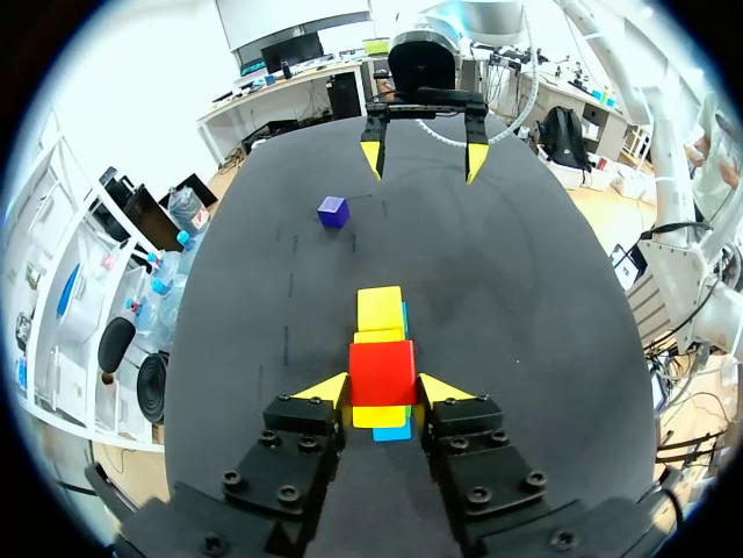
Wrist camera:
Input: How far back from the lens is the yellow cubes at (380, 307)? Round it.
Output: 0.16 m
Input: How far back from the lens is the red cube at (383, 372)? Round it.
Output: 0.11 m
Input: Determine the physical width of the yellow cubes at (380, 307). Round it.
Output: 0.03 m
